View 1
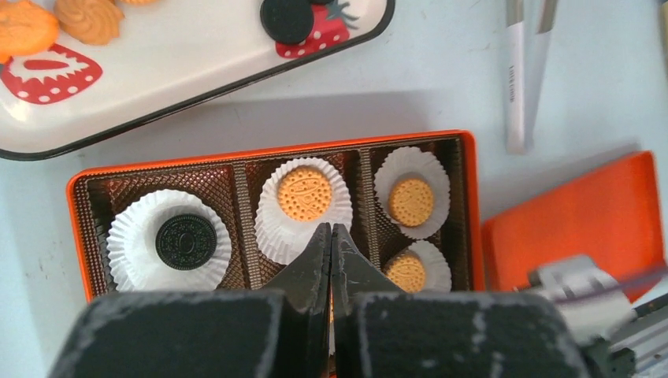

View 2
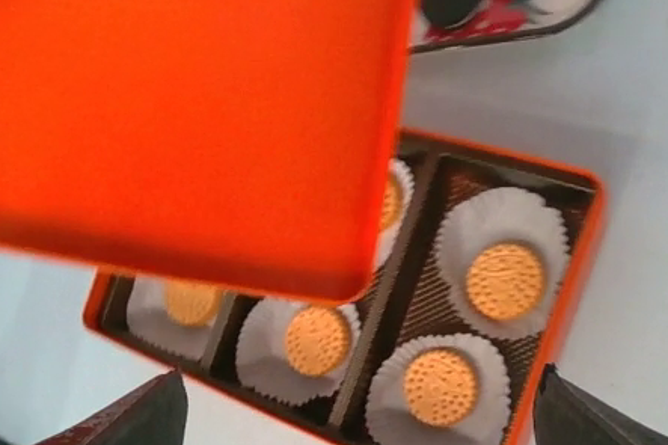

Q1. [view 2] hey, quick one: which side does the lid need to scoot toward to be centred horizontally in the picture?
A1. right

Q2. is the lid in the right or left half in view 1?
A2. right

